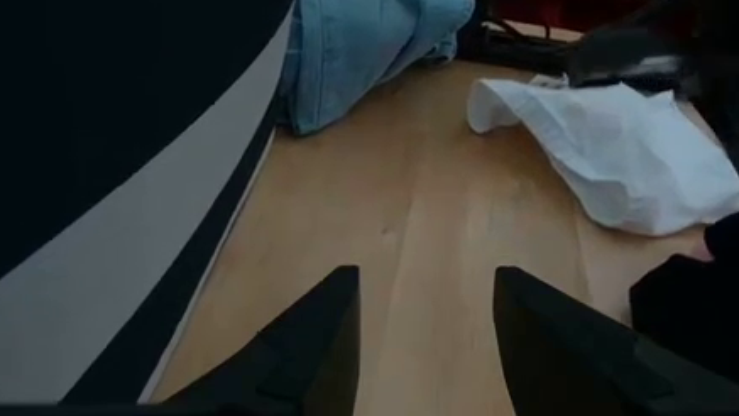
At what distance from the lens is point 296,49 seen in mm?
454

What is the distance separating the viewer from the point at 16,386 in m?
0.15

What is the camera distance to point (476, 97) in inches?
19.87

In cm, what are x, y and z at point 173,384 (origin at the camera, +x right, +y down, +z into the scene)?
(-10.2, 9.2, 28.7)

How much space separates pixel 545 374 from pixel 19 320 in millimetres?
135

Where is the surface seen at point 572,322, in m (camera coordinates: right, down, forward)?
(0.030, 0.017, 0.080)

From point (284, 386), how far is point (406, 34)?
474 mm

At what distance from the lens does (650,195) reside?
1.376ft

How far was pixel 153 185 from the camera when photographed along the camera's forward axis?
7.92 inches

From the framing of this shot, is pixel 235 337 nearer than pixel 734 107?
No

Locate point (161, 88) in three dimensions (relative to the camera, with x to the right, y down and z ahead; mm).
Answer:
(-70, -40, 186)

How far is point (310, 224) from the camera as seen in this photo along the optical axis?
39.8 centimetres

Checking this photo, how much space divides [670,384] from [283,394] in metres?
0.04

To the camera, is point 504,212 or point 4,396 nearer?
point 4,396

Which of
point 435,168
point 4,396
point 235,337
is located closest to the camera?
point 4,396

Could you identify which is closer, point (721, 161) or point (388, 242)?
point (388, 242)

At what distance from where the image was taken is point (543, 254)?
394 mm

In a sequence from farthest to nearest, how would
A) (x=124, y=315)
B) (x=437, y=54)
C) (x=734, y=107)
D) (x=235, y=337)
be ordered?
1. (x=437, y=54)
2. (x=235, y=337)
3. (x=734, y=107)
4. (x=124, y=315)

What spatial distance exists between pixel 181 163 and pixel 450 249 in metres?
0.22

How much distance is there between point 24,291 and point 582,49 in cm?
25.6

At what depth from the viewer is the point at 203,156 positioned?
24.3 centimetres

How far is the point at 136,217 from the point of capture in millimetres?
195

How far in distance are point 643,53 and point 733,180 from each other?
268mm
